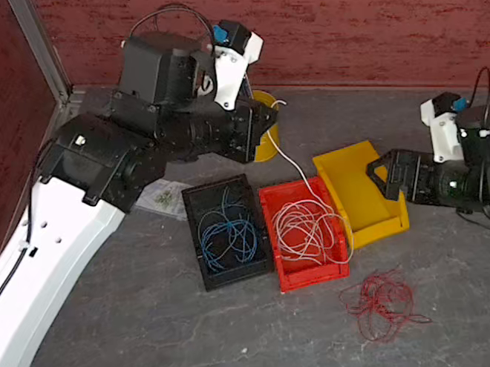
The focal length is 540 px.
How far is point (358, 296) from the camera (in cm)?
92.1
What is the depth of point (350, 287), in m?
0.937
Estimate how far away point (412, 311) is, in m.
0.898
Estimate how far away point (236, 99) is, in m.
0.577
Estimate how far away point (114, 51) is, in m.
1.194
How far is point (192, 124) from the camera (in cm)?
53.9
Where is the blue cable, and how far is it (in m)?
(235, 240), 0.950 m
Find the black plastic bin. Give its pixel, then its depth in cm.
(229, 224), 97.7 cm
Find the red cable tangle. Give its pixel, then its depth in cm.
(380, 304), 91.5 cm
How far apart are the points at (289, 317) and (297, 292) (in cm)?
4.6
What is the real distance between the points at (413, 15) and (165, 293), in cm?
73.0
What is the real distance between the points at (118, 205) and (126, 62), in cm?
12.6
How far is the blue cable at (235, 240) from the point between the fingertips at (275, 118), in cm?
35.2
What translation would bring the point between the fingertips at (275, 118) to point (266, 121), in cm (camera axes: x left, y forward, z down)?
1.0, -0.9, 0.3
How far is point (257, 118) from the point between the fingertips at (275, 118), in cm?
10.2
